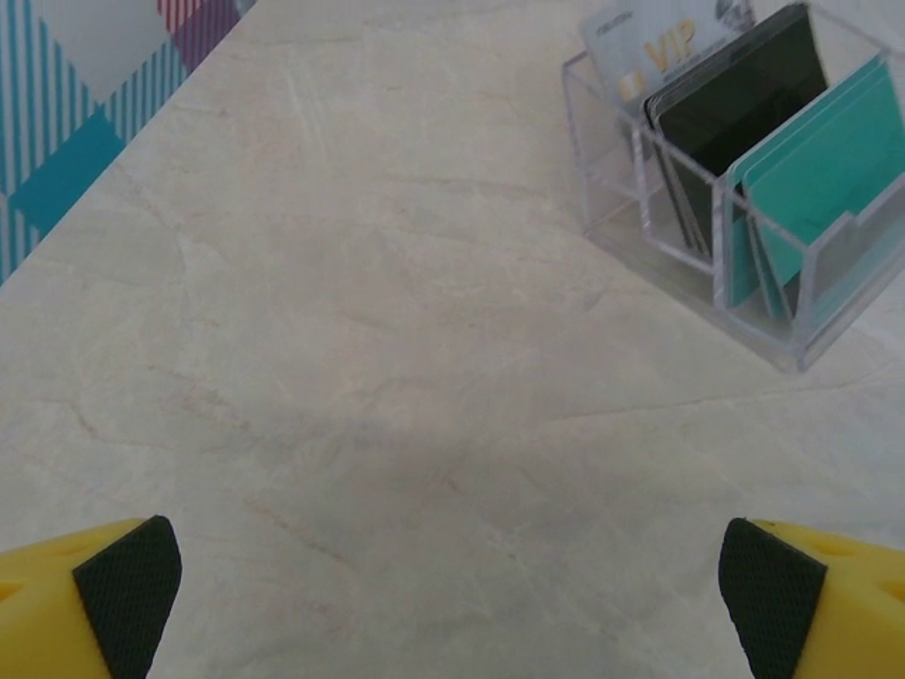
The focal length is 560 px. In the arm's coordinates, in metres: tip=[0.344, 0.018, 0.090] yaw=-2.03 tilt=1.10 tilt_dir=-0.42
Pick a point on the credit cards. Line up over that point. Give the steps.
Credit cards: at (813, 163)
Spot straight below the gripper: (467, 629)
Gap right in the picture: about 0.118 m
Gap up in the picture: about 0.124 m
Picture right, in the arm's axes = (cos(yaw), sin(yaw)) = (cos(-2.03), sin(-2.03)) = (-0.443, -0.896)
Picture up, in the arm's axes = (-sin(yaw), cos(yaw)) = (0.896, -0.443)
Move = gap right * picture right + gap up * picture up = 0.118 * (-0.443, -0.896) + 0.124 * (0.896, -0.443) = (0.059, -0.161) m
New position = tip + move = (0.344, 0.018) + (0.059, -0.161) = (0.403, -0.143) m
Length of the move = sqrt(0.059^2 + (-0.161)^2) = 0.171 m
Lined up to begin with (within 0.02 m)? 0.171 >= 0.02, so no
